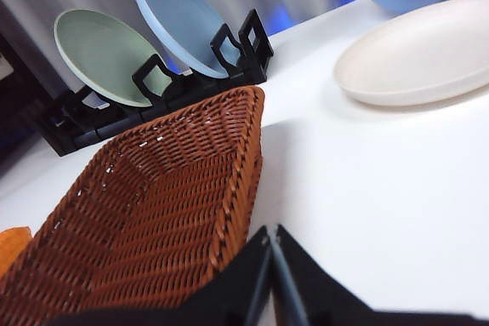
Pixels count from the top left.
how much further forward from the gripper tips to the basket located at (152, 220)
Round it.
0.21m.
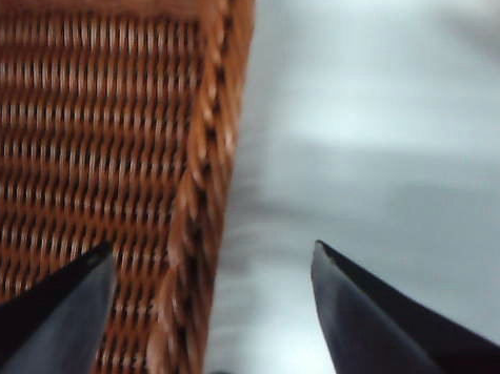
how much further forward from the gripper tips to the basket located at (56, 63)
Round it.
0.13m.
